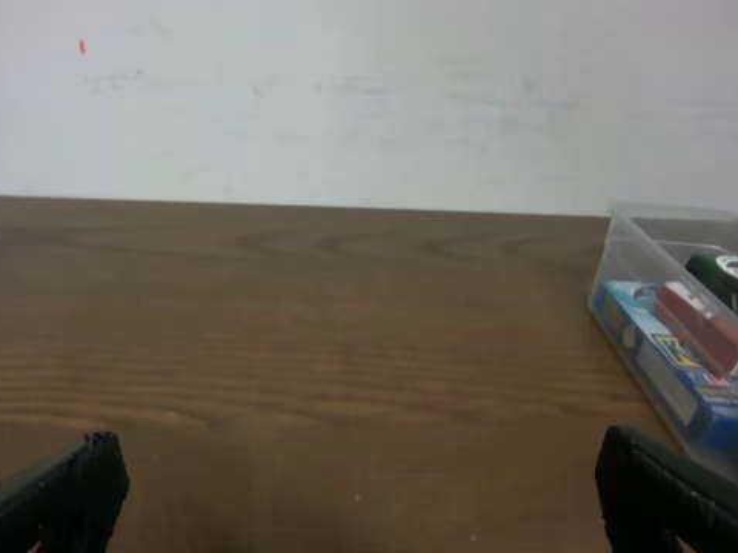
Operator: Looking at this photo, is the spot at pixel [282, 521] or the spot at pixel [489, 234] farther from where the picture was taken? Tell me briefly.
Robot: That's the spot at pixel [489, 234].
Operator: Is the spot at pixel [734, 401] more distant from the camera than 20 inches?
Robot: No
Operator: How far from the camera would you say the spot at pixel [160, 225] is, in inches? Round it. Tell me briefly.
Robot: I'd say 21 inches.
Operator: I need to know which is nearer the camera, the spot at pixel [455, 212] or the spot at pixel [352, 26]. Tell me briefly.
Robot: The spot at pixel [352, 26], I think.
Operator: what is distance of the spot at pixel [342, 332] to the camera
Use inches. Round it. Tell me briefly.
Robot: I'd estimate 16 inches.
Operator: Between the spot at pixel [352, 26] and the spot at pixel [342, 332], how far is it, in inches? Round it. Tell me briefly.
Robot: Just about 13 inches.
